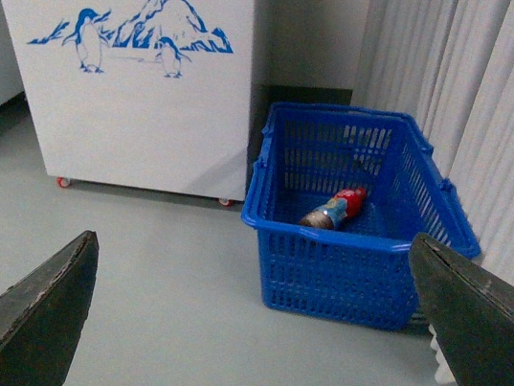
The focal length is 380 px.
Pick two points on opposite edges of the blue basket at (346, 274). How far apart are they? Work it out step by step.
True size ~ 32.3 cm
Opposite edges: (247, 195), (475, 236)
Size in pixels = sqrt((475 - 247)**2 + (236 - 195)**2) = 232 px
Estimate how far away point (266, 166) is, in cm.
70.7
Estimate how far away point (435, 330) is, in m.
0.09
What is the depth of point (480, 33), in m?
0.53
